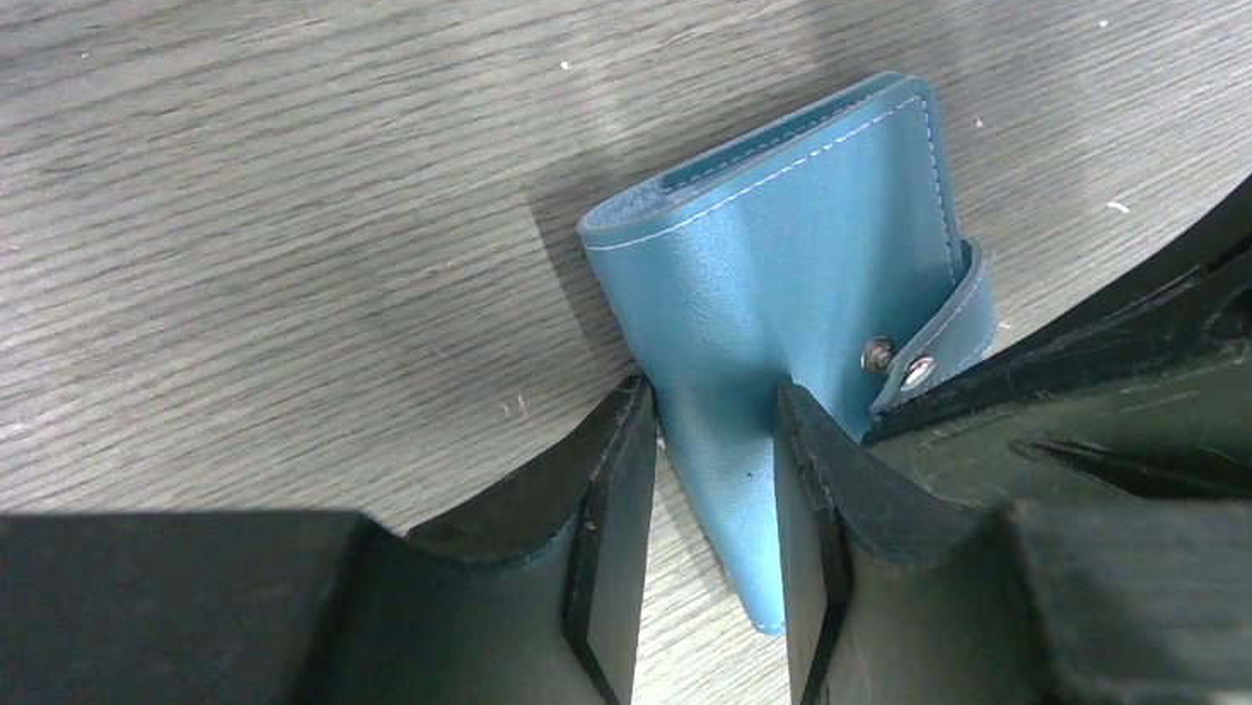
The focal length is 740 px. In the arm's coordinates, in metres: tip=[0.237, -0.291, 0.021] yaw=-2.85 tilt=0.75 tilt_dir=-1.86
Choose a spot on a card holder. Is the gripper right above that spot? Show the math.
Card holder: pixel (785, 267)
Where the gripper would land: (707, 398)
Gap right in the picture ≈ 0.011 m
Gap up in the picture ≈ 0.028 m
Picture right, in the arm's axes = (cos(yaw), sin(yaw)) = (cos(-2.85), sin(-2.85)) = (-0.958, -0.287)
Picture up, in the arm's axes = (-sin(yaw), cos(yaw)) = (0.287, -0.958)
Move = gap right × picture right + gap up × picture up = 0.011 × (-0.958, -0.287) + 0.028 × (0.287, -0.958) = (-0.003, -0.030) m
Target = tip + move = (0.237, -0.291) + (-0.003, -0.030) = (0.234, -0.321) m
Distance to move = √((-0.003)² + (-0.030)²) = 0.030 m
Lined up (within 0.02 m)? 0.030 ≥ 0.02, so no
